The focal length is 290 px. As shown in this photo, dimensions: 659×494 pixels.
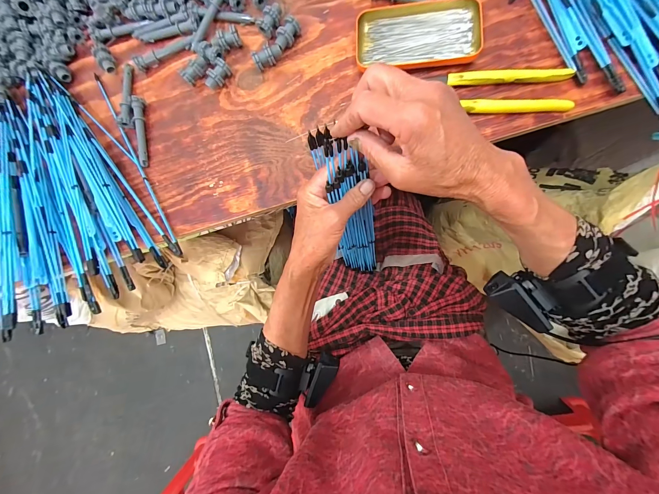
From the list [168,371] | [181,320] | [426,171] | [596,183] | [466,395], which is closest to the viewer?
[426,171]

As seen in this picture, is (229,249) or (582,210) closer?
(582,210)

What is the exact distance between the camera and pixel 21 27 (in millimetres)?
444

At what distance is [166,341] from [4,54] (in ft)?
3.513

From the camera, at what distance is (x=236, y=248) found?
2.139 ft

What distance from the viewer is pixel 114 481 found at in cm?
132.0

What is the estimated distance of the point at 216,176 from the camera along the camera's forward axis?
15.55 inches

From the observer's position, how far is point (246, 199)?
384 millimetres

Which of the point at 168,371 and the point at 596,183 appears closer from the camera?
the point at 596,183

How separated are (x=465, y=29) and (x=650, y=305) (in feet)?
1.125

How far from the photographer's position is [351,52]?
38.0cm

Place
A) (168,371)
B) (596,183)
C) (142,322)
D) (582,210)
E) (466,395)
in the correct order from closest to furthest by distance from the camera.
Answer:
1. (466,395)
2. (582,210)
3. (596,183)
4. (142,322)
5. (168,371)

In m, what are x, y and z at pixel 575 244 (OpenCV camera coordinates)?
(0.202, -0.002, 0.238)

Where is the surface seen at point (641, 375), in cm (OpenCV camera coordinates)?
(23.0, 9.5, 21.5)

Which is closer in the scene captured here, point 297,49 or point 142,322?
point 297,49

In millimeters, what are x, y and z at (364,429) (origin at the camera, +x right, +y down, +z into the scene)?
(32, 168, 267)

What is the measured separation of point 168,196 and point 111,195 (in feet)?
0.262

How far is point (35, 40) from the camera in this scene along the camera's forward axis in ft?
1.476

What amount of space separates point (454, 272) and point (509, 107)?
322mm

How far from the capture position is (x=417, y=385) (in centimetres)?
31.4

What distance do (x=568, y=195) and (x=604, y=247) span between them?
35.0 cm

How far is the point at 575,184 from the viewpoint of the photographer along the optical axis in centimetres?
64.2

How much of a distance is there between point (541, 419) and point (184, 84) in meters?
0.567
